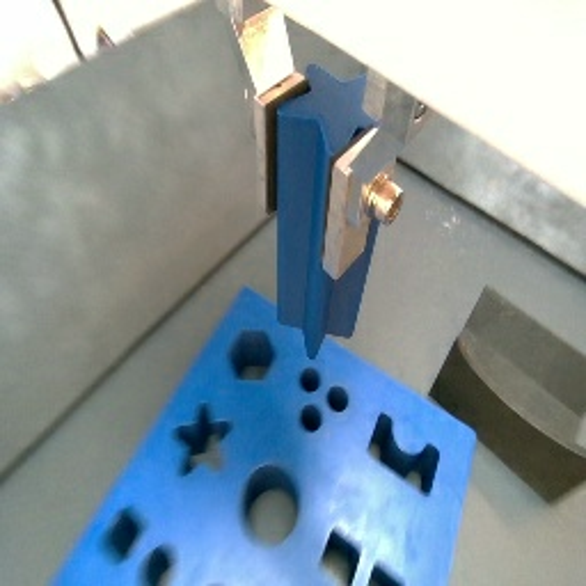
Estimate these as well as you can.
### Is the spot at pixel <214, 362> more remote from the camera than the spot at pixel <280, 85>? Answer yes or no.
yes

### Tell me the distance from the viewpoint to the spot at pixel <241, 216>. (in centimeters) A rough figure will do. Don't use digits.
forty-five centimetres

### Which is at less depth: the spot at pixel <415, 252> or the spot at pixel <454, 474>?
the spot at pixel <454, 474>

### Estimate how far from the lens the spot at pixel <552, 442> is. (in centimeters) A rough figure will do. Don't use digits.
twenty-seven centimetres

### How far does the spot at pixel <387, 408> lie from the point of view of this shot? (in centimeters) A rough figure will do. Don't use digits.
thirty centimetres

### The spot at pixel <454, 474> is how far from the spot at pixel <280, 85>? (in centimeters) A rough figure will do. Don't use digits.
twenty-five centimetres

